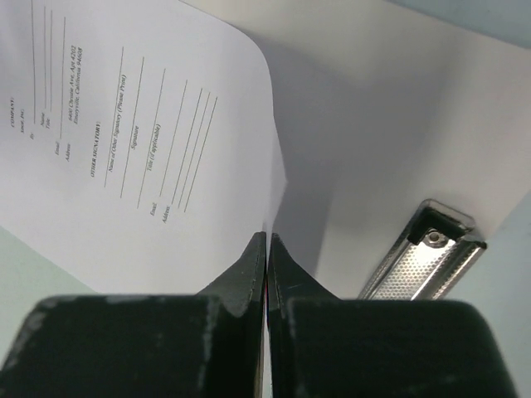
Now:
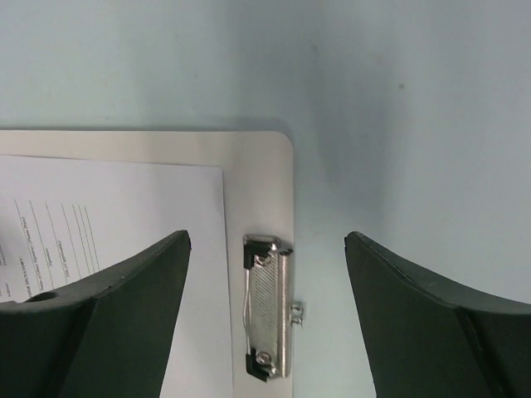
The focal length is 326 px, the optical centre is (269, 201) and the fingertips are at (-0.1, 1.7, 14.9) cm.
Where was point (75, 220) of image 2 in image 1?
[194, 109]
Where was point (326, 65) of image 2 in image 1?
out of view
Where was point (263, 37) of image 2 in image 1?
out of view
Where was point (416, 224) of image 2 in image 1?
out of view
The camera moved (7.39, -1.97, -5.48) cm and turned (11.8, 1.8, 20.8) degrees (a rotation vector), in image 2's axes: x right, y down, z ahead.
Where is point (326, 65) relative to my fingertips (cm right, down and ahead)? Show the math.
Match in image 1: out of view, so can't triangulate
Estimated depth ≈ 15.1 cm
Right of the camera = (x − centre x) × depth / focal length = (326 − 269) × 15.1 / 326 = 2.6 cm
Down from the camera = (y − centre y) × depth / focal length = (65 − 201) × 15.1 / 326 = -6.3 cm
From the fingertips = (right, down, depth) − fingertips = (2.6, -6.3, 15.1) − (-0.1, 1.7, 14.9) = (2.7, -8.0, 0.2) cm
Between the fingers? no
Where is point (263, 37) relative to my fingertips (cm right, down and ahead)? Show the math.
Match in image 1: out of view, so can't triangulate
Estimated depth ≈ 15.5 cm
Right of the camera = (x − centre x) × depth / focal length = (263 − 269) × 15.5 / 326 = -0.3 cm
Down from the camera = (y − centre y) × depth / focal length = (37 − 201) × 15.5 / 326 = -7.8 cm
From the fingertips = (right, down, depth) − fingertips = (-0.3, -7.8, 15.5) − (-0.1, 1.7, 14.9) = (-0.2, -9.5, 0.6) cm
Between the fingers? no
